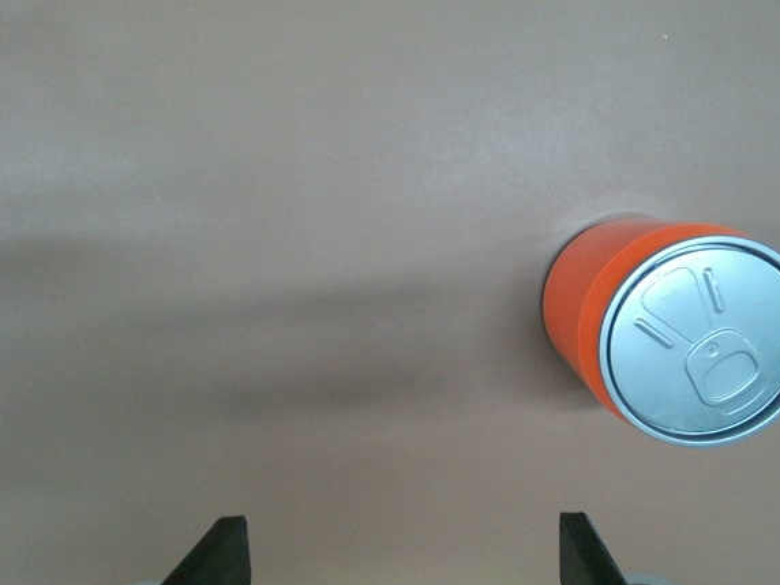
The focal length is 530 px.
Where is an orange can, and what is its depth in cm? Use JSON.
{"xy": [683, 321], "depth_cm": 39.4}
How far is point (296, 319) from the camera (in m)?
0.608
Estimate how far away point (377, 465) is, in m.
0.645
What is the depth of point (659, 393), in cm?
40.7
